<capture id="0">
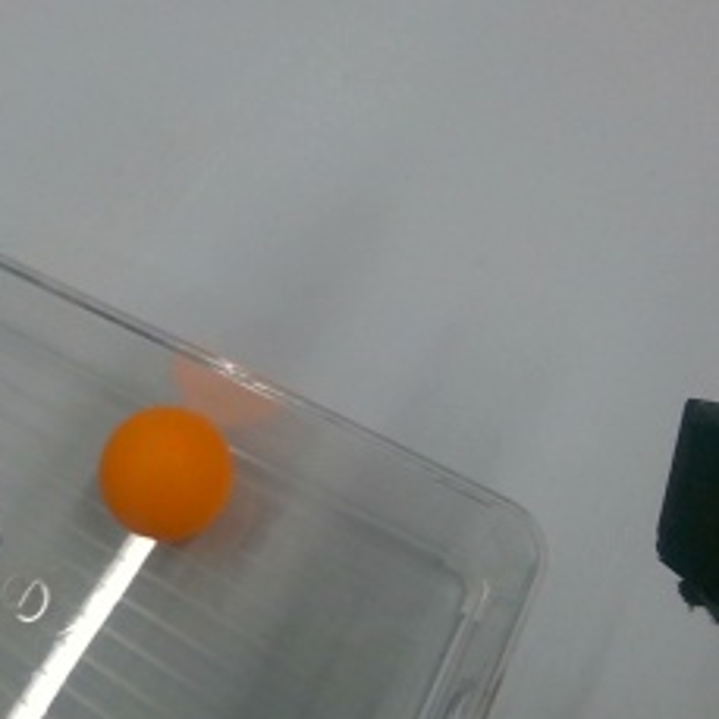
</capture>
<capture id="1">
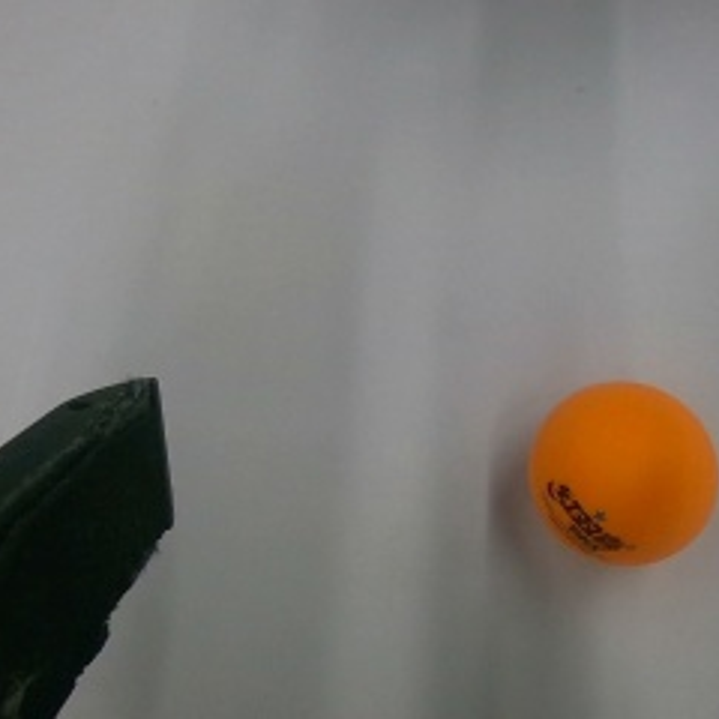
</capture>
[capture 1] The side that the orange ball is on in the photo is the right.
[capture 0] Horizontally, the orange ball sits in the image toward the left.
